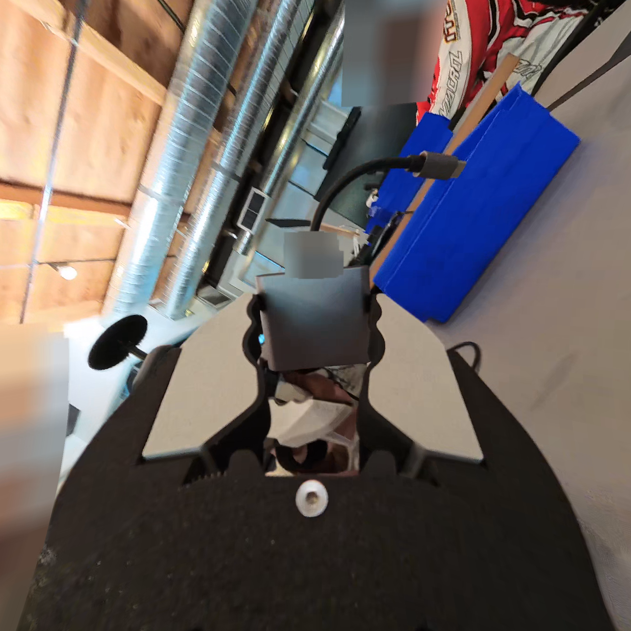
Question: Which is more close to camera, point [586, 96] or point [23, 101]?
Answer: Point [586, 96].

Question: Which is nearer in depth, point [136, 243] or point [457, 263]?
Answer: It looks like point [457, 263] is nearer.

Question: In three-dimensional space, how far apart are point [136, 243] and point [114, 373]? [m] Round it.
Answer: Approximately 1.5 meters.

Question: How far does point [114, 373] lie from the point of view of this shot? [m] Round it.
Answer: Depth: 3.0 meters.

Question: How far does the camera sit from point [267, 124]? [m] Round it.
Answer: The camera is 4.1 meters from point [267, 124].

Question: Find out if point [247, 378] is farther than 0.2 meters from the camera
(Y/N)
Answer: N

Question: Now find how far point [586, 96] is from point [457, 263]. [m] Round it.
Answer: I get 0.3 meters.

